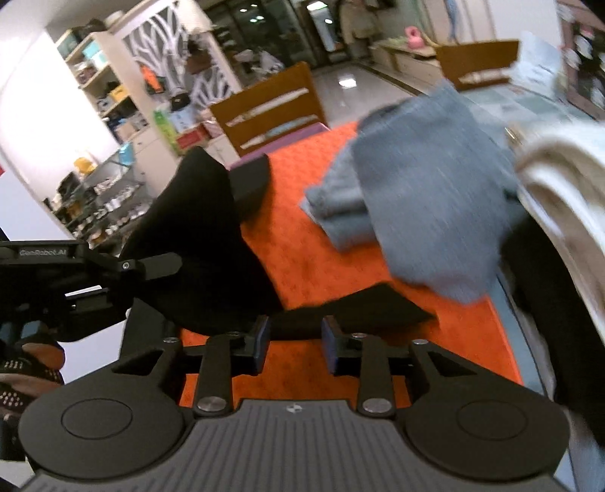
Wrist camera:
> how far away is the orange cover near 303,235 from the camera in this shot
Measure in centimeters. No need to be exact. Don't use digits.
thirty-nine centimetres
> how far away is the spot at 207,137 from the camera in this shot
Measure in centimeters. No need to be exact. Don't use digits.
two hundred thirty centimetres
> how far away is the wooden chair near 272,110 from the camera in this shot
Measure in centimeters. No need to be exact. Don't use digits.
one hundred one centimetres
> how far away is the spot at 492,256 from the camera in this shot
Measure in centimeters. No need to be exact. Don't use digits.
twenty centimetres
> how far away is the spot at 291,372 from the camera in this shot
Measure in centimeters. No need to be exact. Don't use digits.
twenty-six centimetres
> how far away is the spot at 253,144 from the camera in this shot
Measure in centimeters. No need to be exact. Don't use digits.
one hundred nine centimetres
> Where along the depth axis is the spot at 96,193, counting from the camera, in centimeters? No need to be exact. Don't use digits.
two hundred thirty-four centimetres
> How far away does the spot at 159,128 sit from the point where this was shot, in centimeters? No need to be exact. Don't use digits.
two hundred twenty-one centimetres
